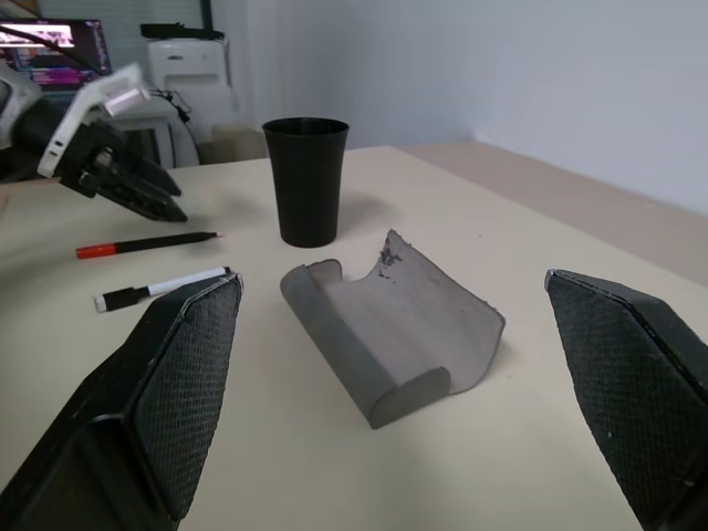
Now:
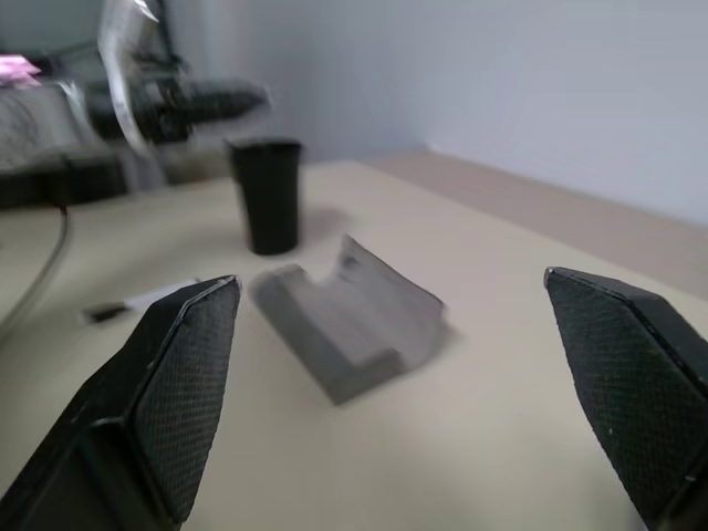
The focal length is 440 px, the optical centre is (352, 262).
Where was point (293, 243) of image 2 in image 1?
[332, 235]
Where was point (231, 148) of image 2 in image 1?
[268, 128]
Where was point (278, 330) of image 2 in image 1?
[310, 332]
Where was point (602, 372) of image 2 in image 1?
on the gripper
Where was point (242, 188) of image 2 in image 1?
[278, 171]
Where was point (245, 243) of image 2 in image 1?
[279, 232]
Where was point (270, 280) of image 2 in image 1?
[304, 276]
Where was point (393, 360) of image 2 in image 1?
[443, 379]
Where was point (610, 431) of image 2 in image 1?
on the gripper
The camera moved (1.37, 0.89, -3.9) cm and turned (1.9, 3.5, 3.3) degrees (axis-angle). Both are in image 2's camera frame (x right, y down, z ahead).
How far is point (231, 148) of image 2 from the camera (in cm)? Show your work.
In image 1: (268, 128)
Lens distortion: small
Without the rotation = (268, 128) rotated by (-1.9, -3.5, -3.3) degrees = (233, 148)
Parallax in x = 233 − 231 = 2 px, too small to triangulate
Depth ≈ 46.1 cm
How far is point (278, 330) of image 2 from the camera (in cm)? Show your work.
In image 1: (310, 332)
Lens distortion: small
Without the rotation = (310, 332) rotated by (-1.9, -3.5, -3.3) degrees = (287, 351)
Parallax in y = 351 − 330 = 21 px
Pixels from centre = 351 − 262 = 89 px
Depth = (focal length × move down − pixels from centre × move ahead) / parallax = (440 × 0.89 − 89 × (-3.9)) / 21 = (391.6 − (-347.1)) / 21 = 738.7 / 21 = 35.2 cm
